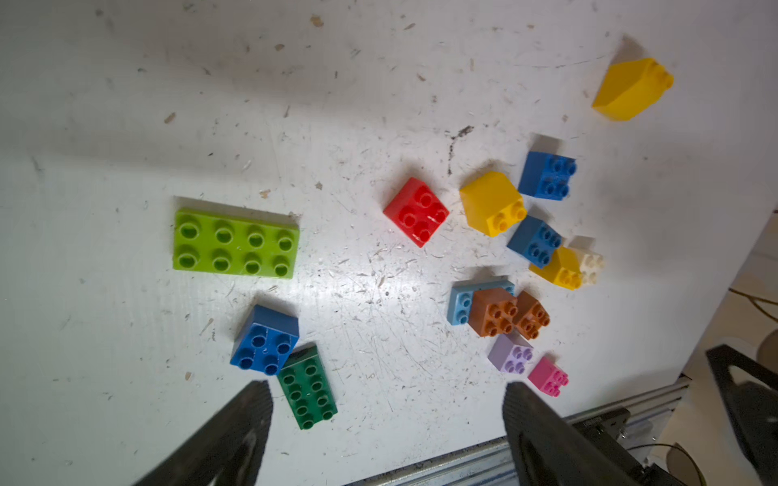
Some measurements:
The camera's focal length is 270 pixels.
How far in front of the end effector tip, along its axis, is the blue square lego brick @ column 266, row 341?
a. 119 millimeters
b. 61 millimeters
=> b.
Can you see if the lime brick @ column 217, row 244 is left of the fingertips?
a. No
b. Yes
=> b.
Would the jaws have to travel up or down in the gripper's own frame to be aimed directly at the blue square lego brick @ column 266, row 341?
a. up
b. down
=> b.
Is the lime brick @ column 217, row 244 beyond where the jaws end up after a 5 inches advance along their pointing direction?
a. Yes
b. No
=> b.
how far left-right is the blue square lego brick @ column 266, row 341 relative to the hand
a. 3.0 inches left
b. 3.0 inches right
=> a.
